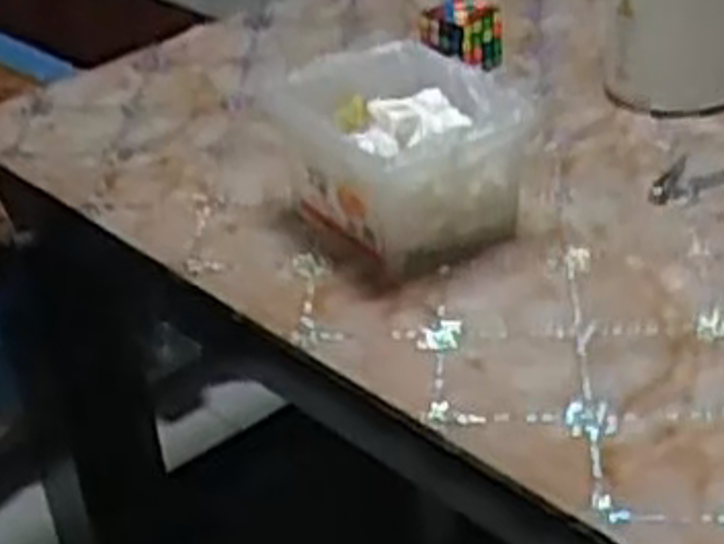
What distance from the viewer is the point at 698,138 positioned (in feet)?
4.630

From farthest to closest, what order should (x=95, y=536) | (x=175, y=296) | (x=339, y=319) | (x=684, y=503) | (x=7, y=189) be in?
(x=95, y=536)
(x=7, y=189)
(x=175, y=296)
(x=339, y=319)
(x=684, y=503)

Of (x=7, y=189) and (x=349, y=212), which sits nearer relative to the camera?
(x=349, y=212)

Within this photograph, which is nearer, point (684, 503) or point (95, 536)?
point (684, 503)

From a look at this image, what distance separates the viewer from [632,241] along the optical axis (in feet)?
3.989

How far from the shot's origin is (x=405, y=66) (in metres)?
1.230

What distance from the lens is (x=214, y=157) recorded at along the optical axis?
1.341 metres

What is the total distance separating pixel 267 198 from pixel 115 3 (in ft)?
3.258

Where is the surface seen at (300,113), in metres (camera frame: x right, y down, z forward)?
(-0.047, -0.123, 1.123)

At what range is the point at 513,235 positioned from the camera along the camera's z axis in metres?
1.245

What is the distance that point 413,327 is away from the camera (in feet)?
3.693

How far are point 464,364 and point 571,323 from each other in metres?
0.100

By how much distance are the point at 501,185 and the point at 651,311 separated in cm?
17.3

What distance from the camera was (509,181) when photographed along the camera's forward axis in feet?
3.943

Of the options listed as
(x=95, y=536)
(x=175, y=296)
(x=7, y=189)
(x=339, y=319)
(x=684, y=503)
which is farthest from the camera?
(x=95, y=536)

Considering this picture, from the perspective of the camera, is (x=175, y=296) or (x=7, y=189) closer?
(x=175, y=296)

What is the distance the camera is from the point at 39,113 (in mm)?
1420

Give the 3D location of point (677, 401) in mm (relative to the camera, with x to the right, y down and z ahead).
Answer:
(228, 93, 1016)

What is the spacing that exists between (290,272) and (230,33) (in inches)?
17.61

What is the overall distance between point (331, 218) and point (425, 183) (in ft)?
0.347

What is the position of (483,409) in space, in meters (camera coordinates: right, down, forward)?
(0.087, 0.098, 1.016)

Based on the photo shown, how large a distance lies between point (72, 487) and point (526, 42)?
32.31 inches

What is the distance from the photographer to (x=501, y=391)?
103.6cm
